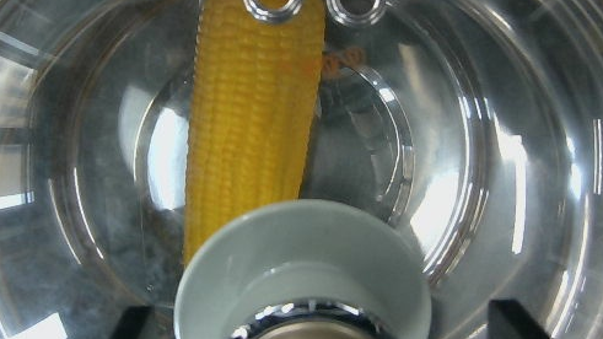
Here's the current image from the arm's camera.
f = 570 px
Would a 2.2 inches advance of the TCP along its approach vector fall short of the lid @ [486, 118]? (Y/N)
Y
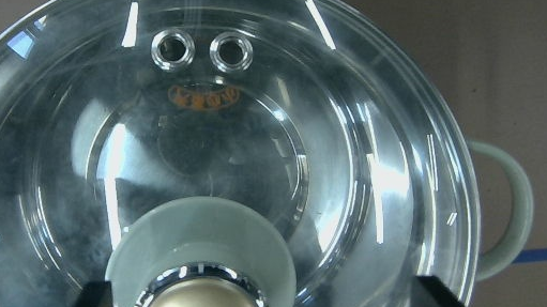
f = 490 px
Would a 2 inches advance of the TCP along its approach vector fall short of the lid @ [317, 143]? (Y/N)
Y
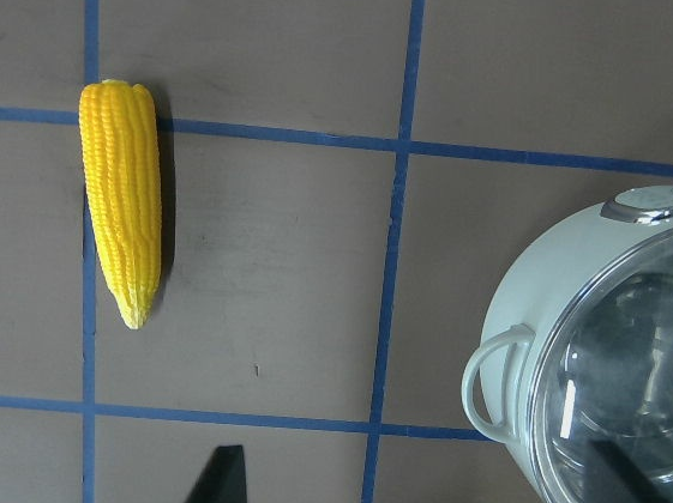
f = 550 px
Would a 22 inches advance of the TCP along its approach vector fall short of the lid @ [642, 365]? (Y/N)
N
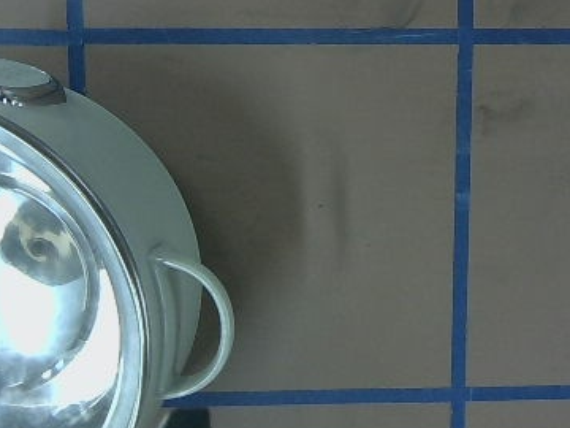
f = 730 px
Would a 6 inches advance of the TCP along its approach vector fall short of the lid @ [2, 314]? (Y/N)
Y
